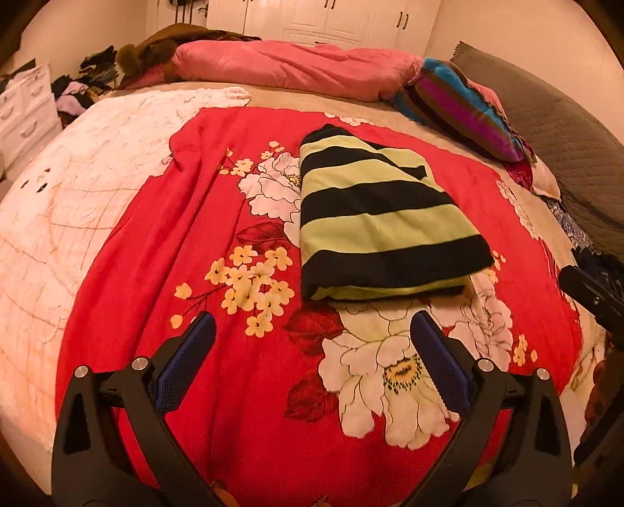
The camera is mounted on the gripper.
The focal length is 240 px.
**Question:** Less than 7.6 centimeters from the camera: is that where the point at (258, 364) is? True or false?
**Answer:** False.

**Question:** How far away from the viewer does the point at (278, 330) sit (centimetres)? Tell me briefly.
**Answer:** Approximately 20.2 centimeters.

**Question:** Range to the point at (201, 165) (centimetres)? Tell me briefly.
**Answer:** Around 31.5 centimeters.

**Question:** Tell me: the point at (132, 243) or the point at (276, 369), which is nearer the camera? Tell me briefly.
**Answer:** the point at (276, 369)

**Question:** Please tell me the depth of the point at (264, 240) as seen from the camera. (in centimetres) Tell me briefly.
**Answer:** About 26.2 centimeters.

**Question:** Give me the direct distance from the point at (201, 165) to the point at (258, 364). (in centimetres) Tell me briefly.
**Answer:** I get 28.5 centimeters.

